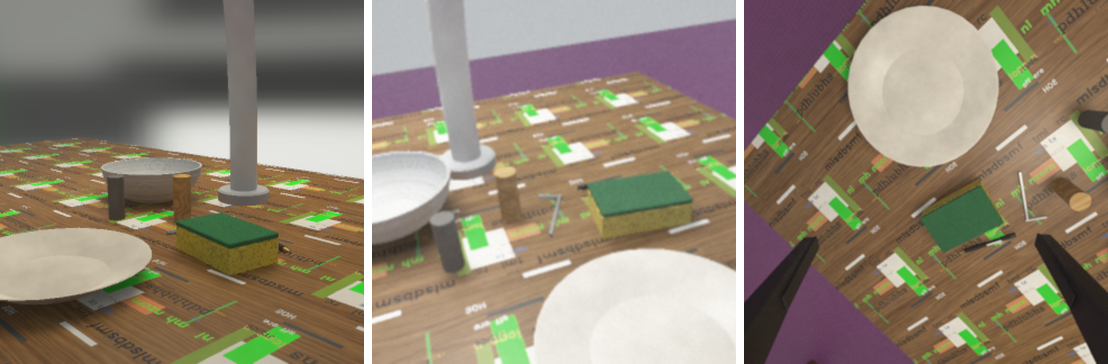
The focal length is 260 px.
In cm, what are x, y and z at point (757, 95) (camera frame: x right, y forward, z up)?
(-87.6, 132.9, 45.2)

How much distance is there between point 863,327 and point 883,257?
1521mm

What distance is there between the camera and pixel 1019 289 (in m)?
0.484

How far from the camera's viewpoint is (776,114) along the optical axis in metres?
0.435

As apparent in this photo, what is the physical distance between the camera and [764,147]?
1.494 feet

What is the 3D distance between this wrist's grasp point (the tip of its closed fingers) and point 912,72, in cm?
32.8

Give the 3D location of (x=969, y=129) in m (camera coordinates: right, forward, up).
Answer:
(0.065, 0.391, 0.079)

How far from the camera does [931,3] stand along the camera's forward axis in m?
0.361

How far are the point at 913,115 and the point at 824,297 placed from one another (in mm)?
1672

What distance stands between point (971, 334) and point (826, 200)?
1.283 ft

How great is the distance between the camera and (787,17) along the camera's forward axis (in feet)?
3.937

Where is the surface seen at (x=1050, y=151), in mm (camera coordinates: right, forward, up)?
(191, 403, 47)

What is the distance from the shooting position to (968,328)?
20.64 inches

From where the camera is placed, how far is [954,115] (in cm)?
39.9

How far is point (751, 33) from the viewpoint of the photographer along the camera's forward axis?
1.239 meters

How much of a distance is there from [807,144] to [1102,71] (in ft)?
1.513

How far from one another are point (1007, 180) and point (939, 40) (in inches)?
9.22

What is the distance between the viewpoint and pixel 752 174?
1.559 feet

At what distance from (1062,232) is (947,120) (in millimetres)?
268
